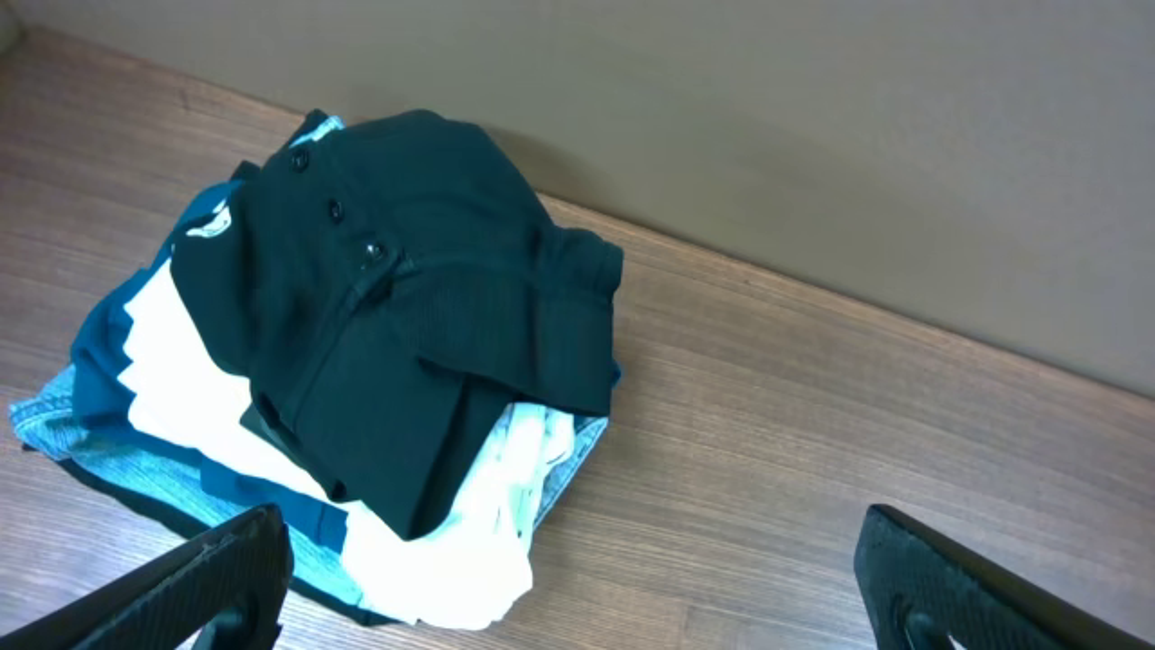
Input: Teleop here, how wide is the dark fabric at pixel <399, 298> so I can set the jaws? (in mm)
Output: I'd estimate 170 mm.
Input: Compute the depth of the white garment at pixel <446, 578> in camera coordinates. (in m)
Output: The camera is 0.275 m from the white garment at pixel <446, 578>.
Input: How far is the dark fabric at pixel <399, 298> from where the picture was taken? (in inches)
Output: The camera is 10.4 in from the dark fabric at pixel <399, 298>.
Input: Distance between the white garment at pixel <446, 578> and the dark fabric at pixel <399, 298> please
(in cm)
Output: Close to 13.3 cm.
